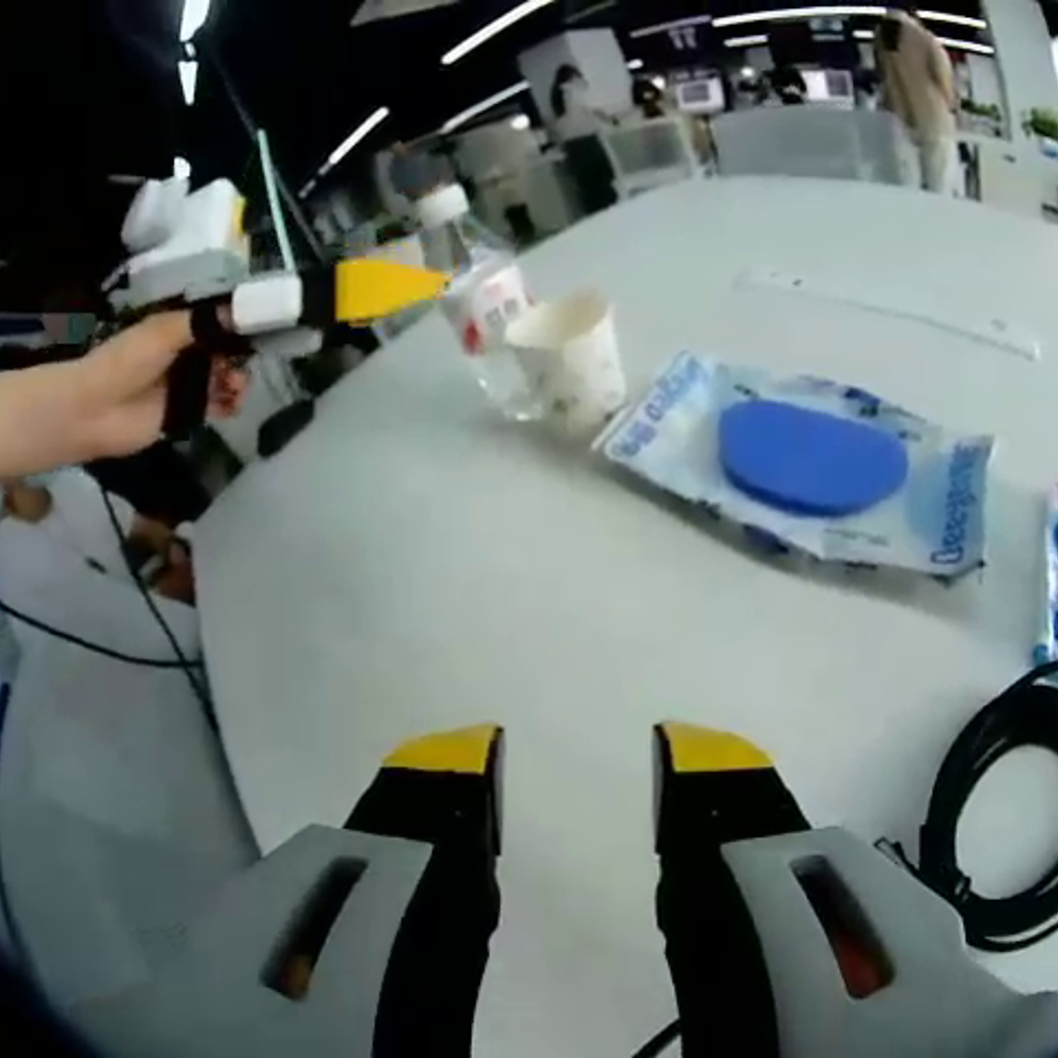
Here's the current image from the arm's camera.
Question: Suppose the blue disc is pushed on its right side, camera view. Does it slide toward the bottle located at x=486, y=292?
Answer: yes

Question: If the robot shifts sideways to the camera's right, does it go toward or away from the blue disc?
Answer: toward

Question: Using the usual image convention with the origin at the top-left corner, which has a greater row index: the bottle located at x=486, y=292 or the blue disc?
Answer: the blue disc

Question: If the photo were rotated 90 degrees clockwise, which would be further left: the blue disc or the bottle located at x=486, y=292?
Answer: the blue disc

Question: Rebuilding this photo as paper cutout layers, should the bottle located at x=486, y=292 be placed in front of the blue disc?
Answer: no

